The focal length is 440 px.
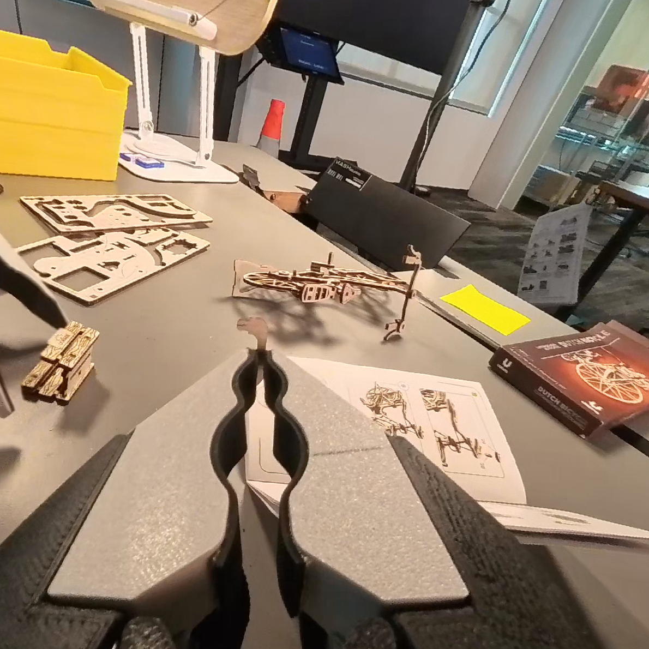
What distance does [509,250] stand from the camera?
392.4 centimetres

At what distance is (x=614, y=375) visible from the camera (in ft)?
1.354

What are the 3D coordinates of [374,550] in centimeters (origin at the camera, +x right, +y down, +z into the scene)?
(0.8, 3.7, 6.8)

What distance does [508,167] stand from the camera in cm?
525.6

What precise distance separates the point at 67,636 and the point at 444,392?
0.884 feet

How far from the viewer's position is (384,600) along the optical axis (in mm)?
60

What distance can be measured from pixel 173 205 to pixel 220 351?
27.3cm

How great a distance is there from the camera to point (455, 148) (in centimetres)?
501.7

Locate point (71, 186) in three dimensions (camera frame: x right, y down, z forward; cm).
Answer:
(-27.6, -14.5, 47.1)

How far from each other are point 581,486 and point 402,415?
5.01 inches

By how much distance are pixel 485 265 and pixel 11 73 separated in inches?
127.73

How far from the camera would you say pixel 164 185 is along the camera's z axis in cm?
56.4

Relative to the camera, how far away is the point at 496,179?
5.341 meters

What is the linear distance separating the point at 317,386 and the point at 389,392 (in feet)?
0.560

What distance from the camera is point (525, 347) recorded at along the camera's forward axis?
0.406 metres

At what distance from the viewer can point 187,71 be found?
8.601 ft

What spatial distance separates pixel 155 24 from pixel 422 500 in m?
0.682

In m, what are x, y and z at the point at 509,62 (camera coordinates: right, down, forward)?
(1.672, -2.369, 4.903)
